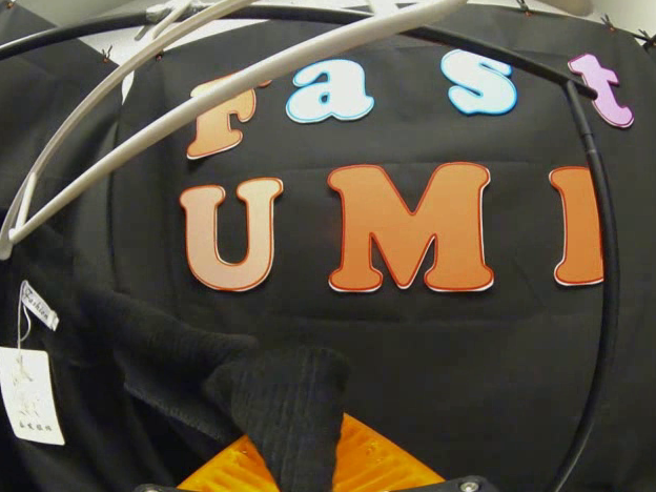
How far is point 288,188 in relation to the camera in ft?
2.690

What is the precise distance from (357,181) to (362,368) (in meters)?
0.488

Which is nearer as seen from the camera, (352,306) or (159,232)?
(352,306)

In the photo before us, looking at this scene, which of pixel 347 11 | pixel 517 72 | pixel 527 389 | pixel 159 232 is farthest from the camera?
pixel 159 232

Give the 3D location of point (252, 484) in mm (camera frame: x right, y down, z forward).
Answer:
(-21, 82, 75)

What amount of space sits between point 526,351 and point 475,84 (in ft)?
2.449

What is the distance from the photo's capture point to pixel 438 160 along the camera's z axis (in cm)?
72.1

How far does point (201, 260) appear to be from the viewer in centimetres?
88.7

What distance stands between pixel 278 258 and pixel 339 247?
15.5 centimetres

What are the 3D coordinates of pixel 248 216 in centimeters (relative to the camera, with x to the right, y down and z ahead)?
(-20.4, -8.8, 84.5)

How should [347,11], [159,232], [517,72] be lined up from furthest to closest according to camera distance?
[159,232], [517,72], [347,11]

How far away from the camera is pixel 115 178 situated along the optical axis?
913 millimetres

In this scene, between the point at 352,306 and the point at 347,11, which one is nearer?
the point at 347,11

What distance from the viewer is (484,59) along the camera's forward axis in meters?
0.728

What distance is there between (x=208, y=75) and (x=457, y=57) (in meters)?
0.823

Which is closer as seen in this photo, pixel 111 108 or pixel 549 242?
pixel 549 242

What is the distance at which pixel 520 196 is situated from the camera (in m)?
0.659

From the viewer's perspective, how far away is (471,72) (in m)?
0.734

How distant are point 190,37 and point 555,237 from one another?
1559 mm

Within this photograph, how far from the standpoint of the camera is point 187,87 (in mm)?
999

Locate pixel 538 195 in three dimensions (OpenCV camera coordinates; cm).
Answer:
(48.1, -13.0, 64.7)

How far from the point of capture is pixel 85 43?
2.878 feet

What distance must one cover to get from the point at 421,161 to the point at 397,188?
9.4cm
